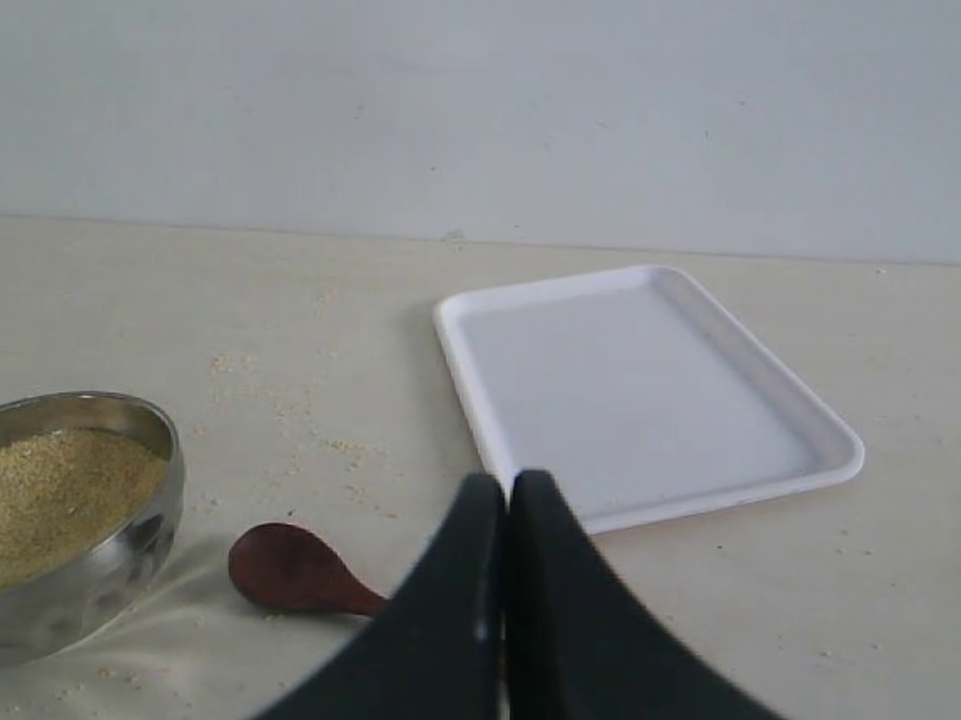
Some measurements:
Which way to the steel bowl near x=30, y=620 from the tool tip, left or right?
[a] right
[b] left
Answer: b
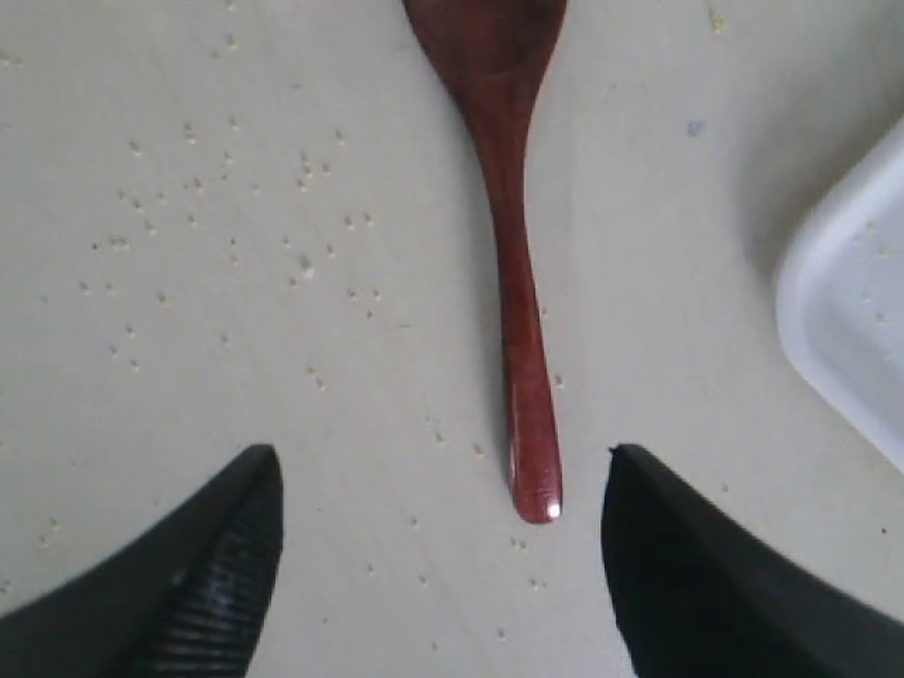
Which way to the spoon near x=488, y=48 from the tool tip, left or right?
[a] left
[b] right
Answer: b
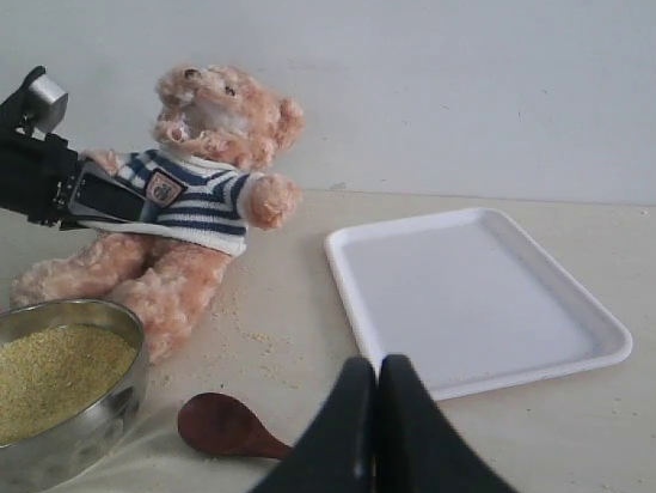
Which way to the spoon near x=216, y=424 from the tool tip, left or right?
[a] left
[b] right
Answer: a
